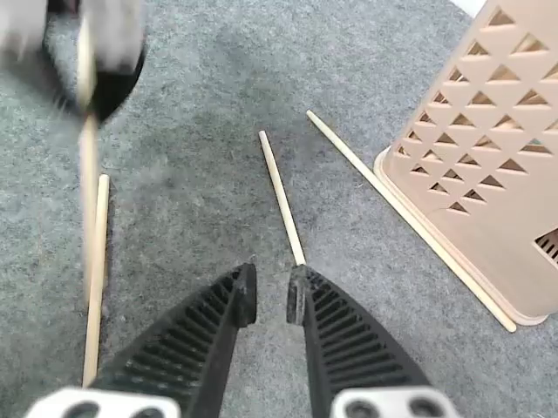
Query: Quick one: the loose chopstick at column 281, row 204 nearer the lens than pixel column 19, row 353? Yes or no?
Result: no
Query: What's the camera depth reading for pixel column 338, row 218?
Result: 253mm
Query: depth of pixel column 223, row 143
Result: 263mm
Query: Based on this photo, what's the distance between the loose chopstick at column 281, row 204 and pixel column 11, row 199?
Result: 155mm
